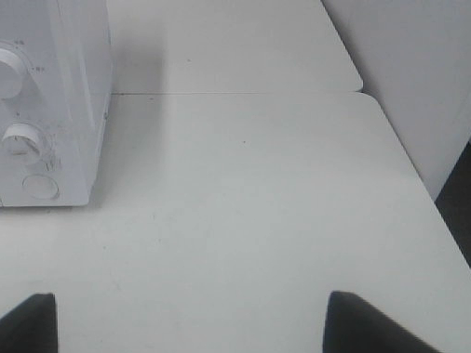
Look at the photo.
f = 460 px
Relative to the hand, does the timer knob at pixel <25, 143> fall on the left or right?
left
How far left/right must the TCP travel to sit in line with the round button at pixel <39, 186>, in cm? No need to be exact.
left by 15
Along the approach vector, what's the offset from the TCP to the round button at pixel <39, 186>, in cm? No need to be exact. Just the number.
37
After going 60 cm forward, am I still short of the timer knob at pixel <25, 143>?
No
